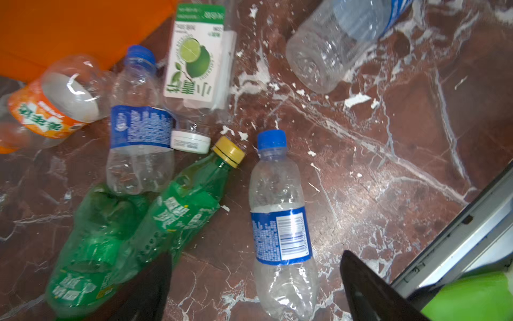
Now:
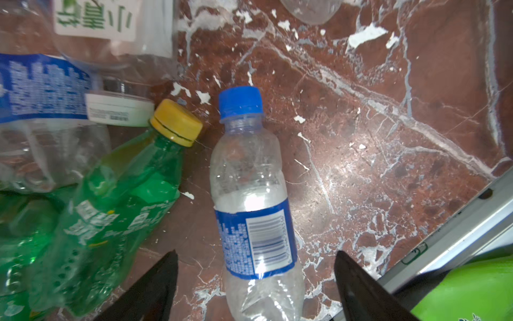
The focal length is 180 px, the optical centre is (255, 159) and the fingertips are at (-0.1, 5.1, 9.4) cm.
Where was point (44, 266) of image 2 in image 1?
[130, 245]
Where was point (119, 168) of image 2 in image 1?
[193, 177]
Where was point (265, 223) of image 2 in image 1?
[290, 220]
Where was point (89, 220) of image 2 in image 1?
[172, 210]
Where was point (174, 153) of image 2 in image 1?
[225, 172]
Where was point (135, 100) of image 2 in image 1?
[202, 135]
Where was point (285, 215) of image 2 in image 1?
[304, 217]
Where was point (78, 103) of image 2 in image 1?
[163, 136]
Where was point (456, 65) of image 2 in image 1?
[421, 120]
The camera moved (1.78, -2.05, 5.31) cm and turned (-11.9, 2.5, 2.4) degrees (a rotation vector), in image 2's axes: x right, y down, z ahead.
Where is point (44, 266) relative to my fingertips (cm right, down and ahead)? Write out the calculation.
In image 1: (130, 245)
Lens distortion: small
Without the rotation = (130, 245) rotated by (11.9, -2.5, -2.4) degrees = (131, 209)
Disparity in x = 131 − 44 = 87 px
Pixels from centre = 131 − 255 = -124 px
Depth = (focal length × move right − pixels from centre × move ahead) ÷ disparity = (180 × 1.78 − (-124) × 5.31) ÷ 87 = (320.4 − (-658.44)) ÷ 87 = 978.84 ÷ 87 = 11.3 cm
Right of the camera ≈ -13.3 cm
Down from the camera ≈ 6.3 cm
Offset = (right, down, depth) − fingertips = (-13.3, 6.3, 11.3) − (-0.1, 5.1, 9.4) = (-13.2, 1.2, 1.9) cm
Between the fingers? no
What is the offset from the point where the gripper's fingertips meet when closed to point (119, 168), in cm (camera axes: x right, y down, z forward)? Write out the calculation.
In image 1: (193, 177)
Lens distortion: small
Without the rotation = (193, 177) rotated by (11.9, -2.5, -2.4) degrees = (184, 142)
Disparity in x = 184 − 119 = 65 px
Pixels from centre = 184 − 255 = -71 px
Depth = (focal length × move right − pixels from centre × move ahead) ÷ disparity = (180 × 1.78 − (-71) × 5.31) ÷ 65 = (320.4 − (-377.01)) ÷ 65 = 697.41 ÷ 65 = 10.7 cm
Right of the camera = (x − centre x) × depth ÷ focal length = (119 − 255) × 10.7 ÷ 180 = -8.1 cm
Down from the camera = (y − centre y) × depth ÷ focal length = (168 − 159) × 10.7 ÷ 180 = 0.5 cm
Offset = (right, down, depth) − fingertips = (-8.1, 0.5, 10.7) − (-0.1, 5.1, 9.4) = (-8.0, -4.6, 1.3) cm
Between the fingers? no
